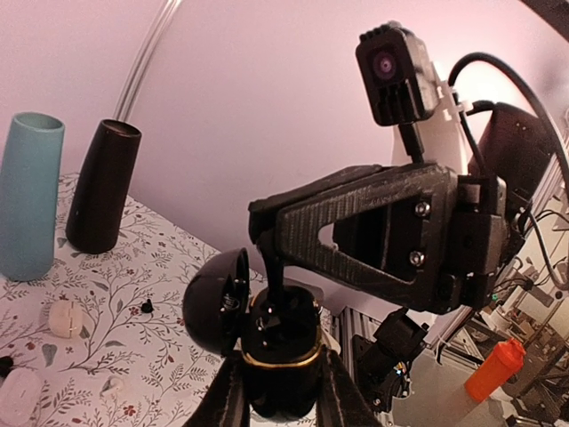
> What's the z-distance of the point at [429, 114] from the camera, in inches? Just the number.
5.3
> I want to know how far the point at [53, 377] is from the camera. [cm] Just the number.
22.9
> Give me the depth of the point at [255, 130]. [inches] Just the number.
25.9
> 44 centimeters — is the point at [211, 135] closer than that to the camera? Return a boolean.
False
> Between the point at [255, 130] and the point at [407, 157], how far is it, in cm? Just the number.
53.2
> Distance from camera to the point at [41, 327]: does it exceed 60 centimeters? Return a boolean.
False
